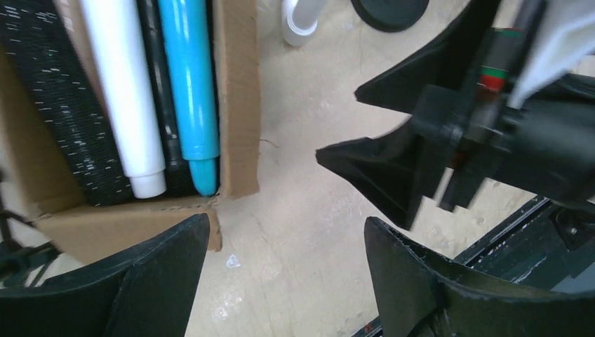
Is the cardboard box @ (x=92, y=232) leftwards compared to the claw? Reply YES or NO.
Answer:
YES
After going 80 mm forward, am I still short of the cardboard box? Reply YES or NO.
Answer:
NO
